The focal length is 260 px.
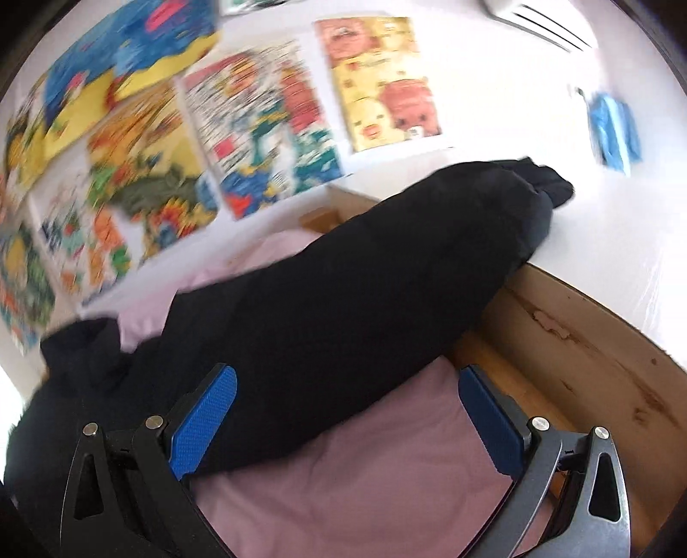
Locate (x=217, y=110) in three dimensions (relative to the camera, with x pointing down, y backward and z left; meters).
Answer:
(-0.361, -0.405, 0.263)

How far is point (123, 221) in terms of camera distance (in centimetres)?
42.8

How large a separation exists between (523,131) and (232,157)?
868 mm

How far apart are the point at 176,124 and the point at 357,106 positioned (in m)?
0.40

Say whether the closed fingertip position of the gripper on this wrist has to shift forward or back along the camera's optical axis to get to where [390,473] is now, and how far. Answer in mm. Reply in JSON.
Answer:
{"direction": "forward", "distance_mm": 33}

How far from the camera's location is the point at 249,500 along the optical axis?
158mm

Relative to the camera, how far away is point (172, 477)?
0.04 metres

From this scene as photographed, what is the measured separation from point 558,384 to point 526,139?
867 mm

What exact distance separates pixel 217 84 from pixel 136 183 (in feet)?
0.90

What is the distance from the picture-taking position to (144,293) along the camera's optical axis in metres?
0.51

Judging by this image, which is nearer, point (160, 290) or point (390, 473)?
point (390, 473)

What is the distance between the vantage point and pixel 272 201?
526mm

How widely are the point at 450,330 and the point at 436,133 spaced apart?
0.58 meters

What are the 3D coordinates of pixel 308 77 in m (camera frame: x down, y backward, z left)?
(-0.444, -0.428, 0.081)

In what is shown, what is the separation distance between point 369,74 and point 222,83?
12.75 inches

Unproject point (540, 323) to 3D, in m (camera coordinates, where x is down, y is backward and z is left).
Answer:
(0.029, -0.163, -0.150)

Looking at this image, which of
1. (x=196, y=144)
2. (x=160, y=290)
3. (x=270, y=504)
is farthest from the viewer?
(x=160, y=290)

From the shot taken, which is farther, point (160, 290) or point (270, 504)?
point (160, 290)

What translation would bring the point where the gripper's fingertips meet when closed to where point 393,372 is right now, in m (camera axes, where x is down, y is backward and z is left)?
(0.029, -0.064, -0.035)

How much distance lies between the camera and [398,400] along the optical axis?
0.19 metres

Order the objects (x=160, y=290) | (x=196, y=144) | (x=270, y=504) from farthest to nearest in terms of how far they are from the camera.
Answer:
(x=160, y=290) → (x=196, y=144) → (x=270, y=504)

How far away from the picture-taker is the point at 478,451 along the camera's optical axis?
0.507 ft

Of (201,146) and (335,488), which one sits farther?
(201,146)

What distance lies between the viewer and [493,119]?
58.2 cm

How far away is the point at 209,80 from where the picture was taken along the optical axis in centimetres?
36.7

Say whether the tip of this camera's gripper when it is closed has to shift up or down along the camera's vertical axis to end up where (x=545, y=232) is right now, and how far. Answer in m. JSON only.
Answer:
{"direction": "up", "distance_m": 0.087}

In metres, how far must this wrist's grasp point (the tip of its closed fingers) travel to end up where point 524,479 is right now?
0.10
